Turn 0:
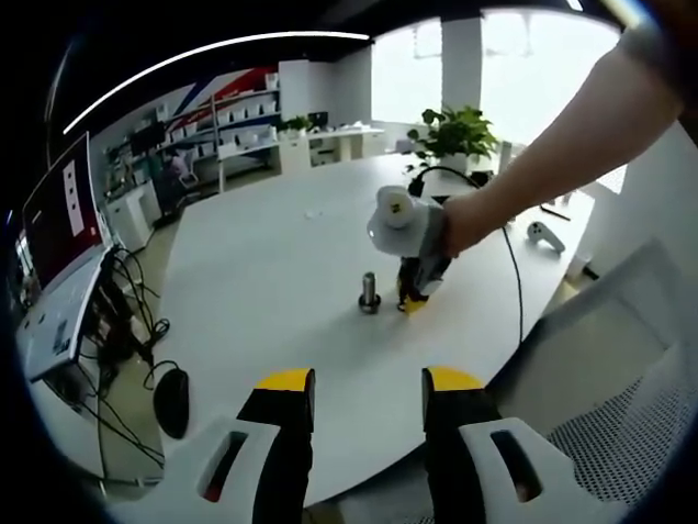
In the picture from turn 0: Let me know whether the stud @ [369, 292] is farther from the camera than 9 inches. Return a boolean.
true

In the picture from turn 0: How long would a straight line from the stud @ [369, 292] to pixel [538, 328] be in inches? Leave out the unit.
12.2

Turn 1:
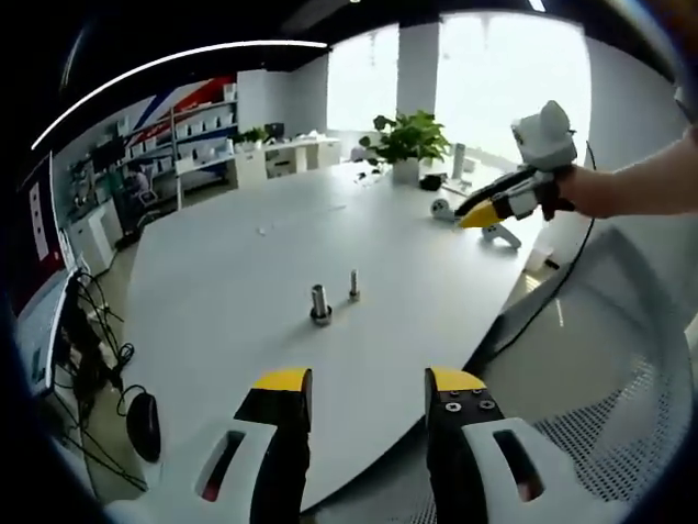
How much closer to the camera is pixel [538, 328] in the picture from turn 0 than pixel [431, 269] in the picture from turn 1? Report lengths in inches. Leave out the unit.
7.4

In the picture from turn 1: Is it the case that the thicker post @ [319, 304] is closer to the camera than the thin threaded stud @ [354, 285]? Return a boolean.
true

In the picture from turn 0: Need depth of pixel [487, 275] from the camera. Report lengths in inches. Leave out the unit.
16.4

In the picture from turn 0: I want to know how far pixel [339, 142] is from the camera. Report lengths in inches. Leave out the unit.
139.3

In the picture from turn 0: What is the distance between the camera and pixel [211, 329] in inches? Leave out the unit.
13.6

